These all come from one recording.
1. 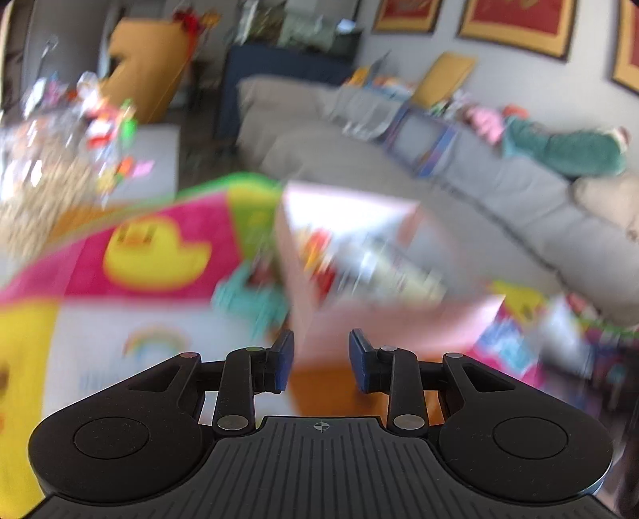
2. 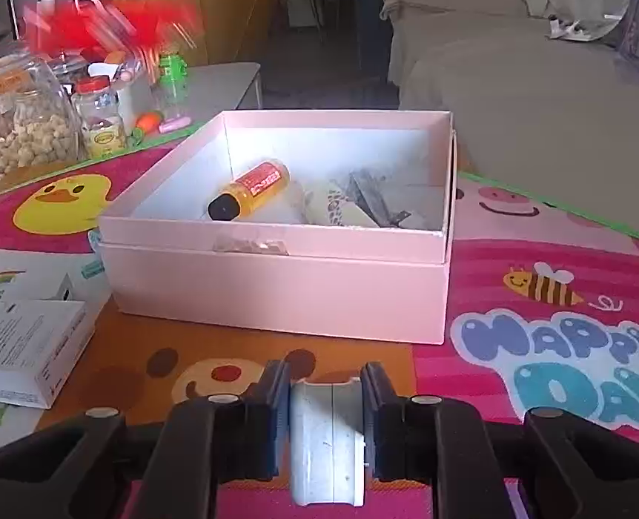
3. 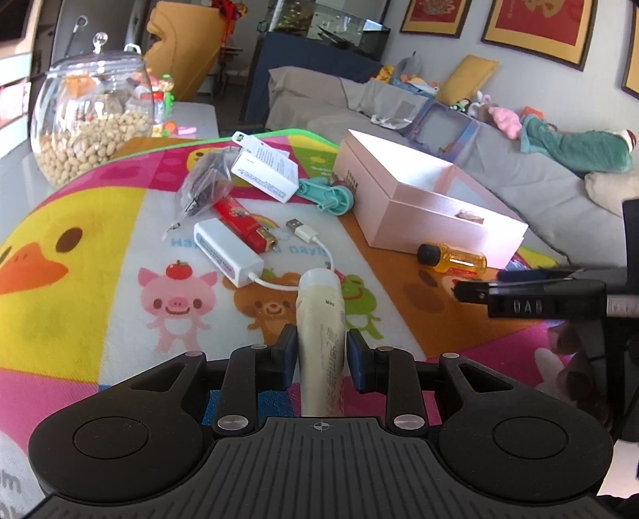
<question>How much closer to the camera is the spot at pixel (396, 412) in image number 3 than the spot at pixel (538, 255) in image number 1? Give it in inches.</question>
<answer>28.8 inches</answer>
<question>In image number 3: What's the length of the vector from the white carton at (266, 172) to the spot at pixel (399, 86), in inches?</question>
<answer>71.2 inches</answer>
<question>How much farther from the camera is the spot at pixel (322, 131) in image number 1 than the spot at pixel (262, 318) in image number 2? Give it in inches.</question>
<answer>40.0 inches</answer>
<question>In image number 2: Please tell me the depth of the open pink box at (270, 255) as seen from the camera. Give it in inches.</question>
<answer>11.1 inches</answer>
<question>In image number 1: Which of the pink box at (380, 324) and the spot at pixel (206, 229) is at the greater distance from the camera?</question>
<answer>The spot at pixel (206, 229)</answer>
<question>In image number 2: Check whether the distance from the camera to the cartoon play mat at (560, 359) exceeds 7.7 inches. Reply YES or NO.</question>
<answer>YES</answer>
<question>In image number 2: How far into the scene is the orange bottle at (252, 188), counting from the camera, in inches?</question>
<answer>16.5 inches</answer>
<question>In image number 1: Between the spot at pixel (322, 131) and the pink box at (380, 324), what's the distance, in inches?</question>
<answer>50.6 inches</answer>
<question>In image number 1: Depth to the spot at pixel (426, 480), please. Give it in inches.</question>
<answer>1.6 inches</answer>
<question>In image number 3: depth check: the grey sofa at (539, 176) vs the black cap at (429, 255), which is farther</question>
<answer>The grey sofa</answer>
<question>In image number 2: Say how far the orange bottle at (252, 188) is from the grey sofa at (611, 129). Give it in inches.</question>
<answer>23.9 inches</answer>
